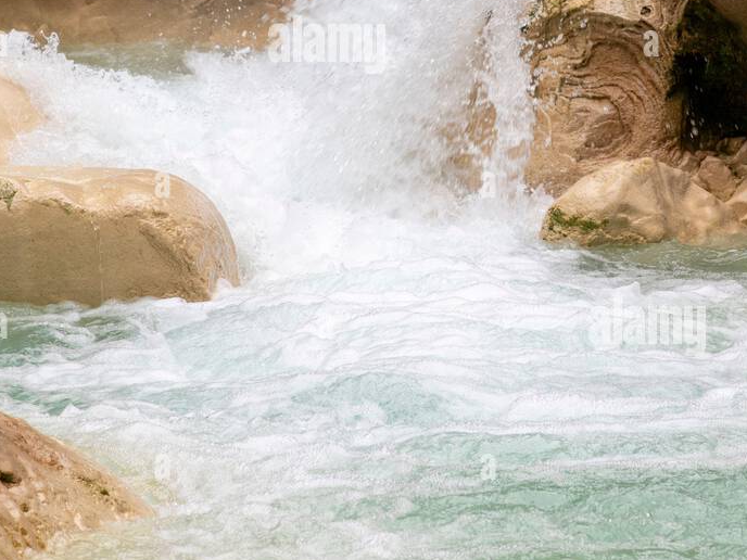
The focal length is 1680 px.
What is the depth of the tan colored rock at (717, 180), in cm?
685.5
